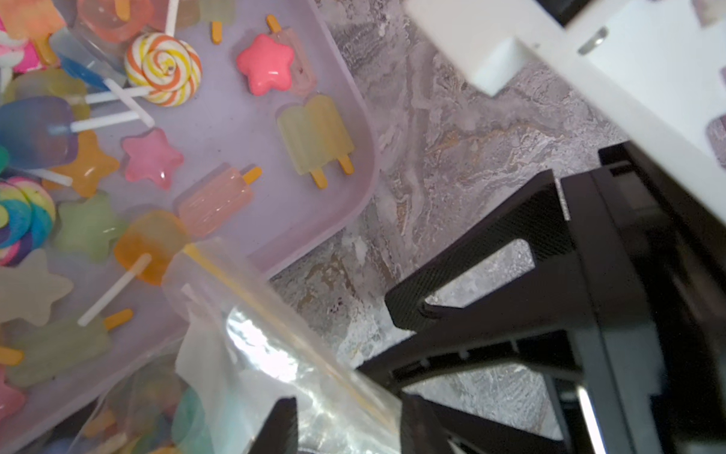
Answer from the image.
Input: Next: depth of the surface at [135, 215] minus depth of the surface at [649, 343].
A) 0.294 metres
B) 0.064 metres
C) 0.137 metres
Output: B
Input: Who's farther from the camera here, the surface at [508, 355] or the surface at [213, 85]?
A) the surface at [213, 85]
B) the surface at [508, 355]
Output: A
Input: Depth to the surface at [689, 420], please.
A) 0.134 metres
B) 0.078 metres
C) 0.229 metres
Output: B
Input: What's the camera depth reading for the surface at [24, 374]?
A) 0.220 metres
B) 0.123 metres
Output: B
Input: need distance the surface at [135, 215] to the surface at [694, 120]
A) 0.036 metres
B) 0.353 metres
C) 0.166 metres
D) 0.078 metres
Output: C
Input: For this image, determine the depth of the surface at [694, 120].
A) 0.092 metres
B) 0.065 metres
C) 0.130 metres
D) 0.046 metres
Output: A
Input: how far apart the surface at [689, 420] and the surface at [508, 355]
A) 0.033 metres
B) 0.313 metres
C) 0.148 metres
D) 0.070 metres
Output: A
